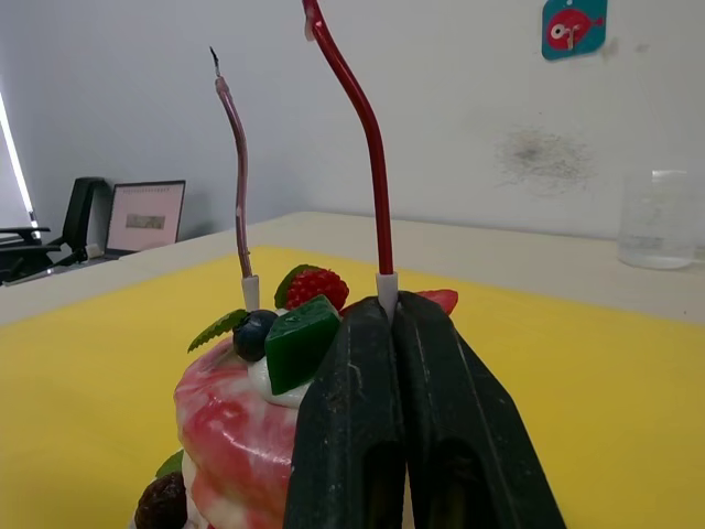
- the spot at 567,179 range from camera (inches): 23.4
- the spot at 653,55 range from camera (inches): 19.6
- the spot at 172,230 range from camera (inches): 45.1
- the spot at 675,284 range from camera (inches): 16.5
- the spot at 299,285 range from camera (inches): 5.2
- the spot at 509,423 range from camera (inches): 2.4
